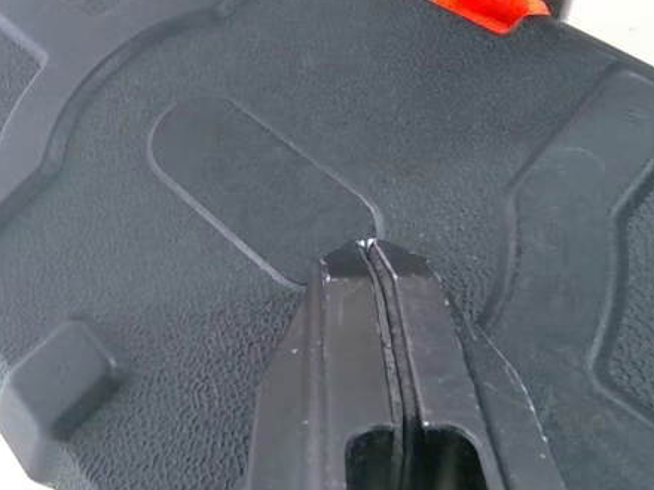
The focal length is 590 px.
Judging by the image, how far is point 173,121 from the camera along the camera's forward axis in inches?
5.57

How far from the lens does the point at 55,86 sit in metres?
0.15

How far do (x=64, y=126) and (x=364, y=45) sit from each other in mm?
78

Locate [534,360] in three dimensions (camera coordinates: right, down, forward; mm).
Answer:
(33, 19, 96)

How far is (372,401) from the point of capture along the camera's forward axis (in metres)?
0.06

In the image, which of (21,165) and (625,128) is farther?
(21,165)

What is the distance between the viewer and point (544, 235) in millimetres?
108

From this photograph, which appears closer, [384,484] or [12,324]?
[384,484]

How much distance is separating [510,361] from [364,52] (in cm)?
8.0

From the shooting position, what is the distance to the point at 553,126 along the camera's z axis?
119mm

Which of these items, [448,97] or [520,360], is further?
[448,97]

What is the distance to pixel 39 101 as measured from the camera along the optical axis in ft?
0.50

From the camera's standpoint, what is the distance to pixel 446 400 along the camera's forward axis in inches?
2.42

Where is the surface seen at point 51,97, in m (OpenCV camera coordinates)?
(-0.073, -0.039, 0.152)

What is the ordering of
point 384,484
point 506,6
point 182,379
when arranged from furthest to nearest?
point 506,6 > point 182,379 > point 384,484

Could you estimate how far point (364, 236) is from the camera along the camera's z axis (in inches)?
4.61

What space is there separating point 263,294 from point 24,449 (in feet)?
0.19

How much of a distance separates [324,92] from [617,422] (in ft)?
0.29

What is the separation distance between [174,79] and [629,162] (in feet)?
0.35

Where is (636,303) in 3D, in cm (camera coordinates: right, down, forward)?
(5.3, 1.0, 10.1)

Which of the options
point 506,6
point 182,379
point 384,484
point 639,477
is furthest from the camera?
point 506,6

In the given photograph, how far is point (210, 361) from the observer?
0.11 m

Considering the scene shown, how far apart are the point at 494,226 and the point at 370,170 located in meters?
0.03
